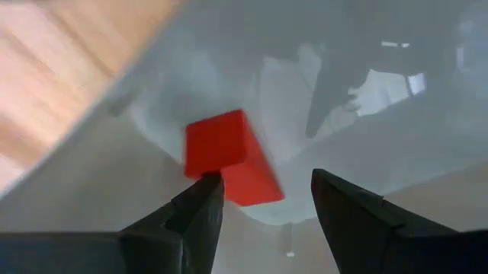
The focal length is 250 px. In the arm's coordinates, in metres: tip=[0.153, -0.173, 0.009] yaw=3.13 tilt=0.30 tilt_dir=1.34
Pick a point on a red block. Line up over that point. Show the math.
Red block: at (229, 156)
Spot straight below the gripper: (272, 148)
Offset right in the image ≈ -0.019 m
Offset up in the image ≈ 0.011 m, after correcting for the viewing angle (in raw pixels, the point is below the landing spot)
Image right, in the arm's axes = (cos(yaw), sin(yaw)) = (cos(3.13), sin(3.13)) = (-1.000, 0.012)
Image up, in the arm's axes = (-sin(yaw), cos(yaw)) = (-0.012, -1.000)
Move = offset right × image right + offset up × image up = -0.019 × (-1.000, 0.012) + 0.011 × (-0.012, -1.000) = (0.019, -0.011) m
Target = tip + move = (0.153, -0.173) + (0.019, -0.011) = (0.172, -0.184) m
Distance to move = √(0.019² + (-0.011)²) = 0.022 m
Already lined up (within 0.02 m)? 0.022 ≥ 0.02, so no
